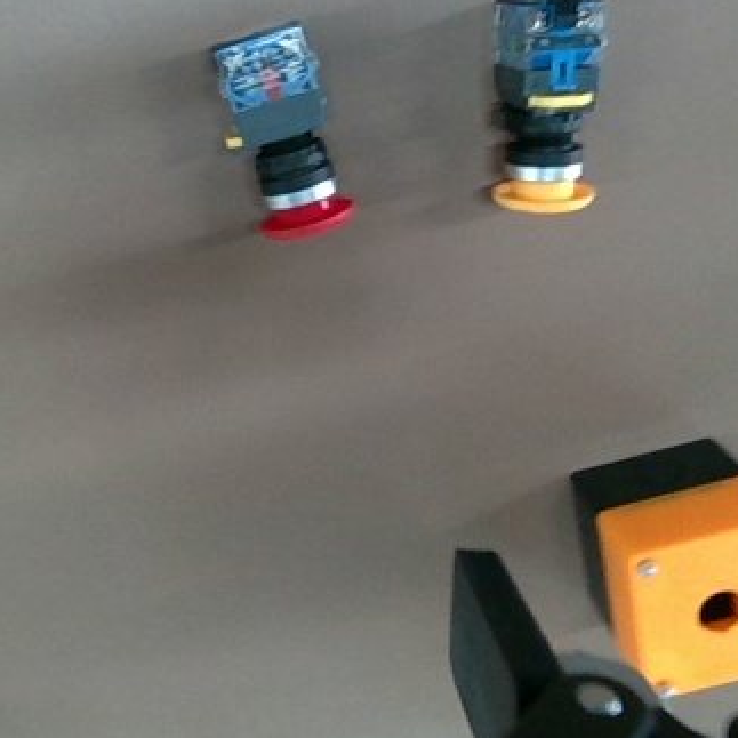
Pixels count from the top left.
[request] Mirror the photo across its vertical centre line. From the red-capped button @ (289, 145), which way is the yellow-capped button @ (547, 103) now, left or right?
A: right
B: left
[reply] B
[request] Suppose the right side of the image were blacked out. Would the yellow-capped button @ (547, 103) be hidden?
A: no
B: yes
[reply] B
